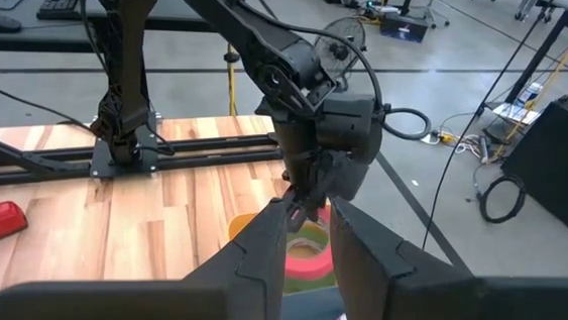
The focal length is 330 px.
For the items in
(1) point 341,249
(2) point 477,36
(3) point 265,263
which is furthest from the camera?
(2) point 477,36

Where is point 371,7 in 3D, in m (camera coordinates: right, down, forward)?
(1.215, -2.109, 4.504)

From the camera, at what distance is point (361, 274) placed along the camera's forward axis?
7.8 centimetres

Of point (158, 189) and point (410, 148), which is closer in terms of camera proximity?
point (158, 189)

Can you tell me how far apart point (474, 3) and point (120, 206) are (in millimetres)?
7136

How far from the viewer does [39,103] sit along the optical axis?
2149 millimetres

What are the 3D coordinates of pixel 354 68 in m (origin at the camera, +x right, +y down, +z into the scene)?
(0.711, -0.925, 3.295)

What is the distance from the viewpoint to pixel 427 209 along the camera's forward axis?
1.94 meters

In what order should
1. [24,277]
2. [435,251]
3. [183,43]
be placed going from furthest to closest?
[183,43] > [435,251] > [24,277]

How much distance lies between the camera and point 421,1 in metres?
5.07

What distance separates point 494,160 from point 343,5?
3493 mm

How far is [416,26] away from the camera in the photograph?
410.0 cm

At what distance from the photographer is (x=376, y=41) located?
3.92 m

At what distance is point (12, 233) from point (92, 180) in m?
0.15

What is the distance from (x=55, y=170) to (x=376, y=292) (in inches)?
28.33

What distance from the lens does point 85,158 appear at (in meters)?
0.67

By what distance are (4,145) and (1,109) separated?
1984 mm

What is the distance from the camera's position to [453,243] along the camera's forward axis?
1765 mm

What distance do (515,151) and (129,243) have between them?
95.79 inches

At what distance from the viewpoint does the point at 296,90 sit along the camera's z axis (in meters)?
0.35

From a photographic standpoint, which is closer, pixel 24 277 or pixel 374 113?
pixel 374 113

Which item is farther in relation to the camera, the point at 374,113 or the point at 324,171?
the point at 324,171

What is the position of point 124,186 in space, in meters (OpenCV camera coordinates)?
(-0.318, 0.053, 0.648)
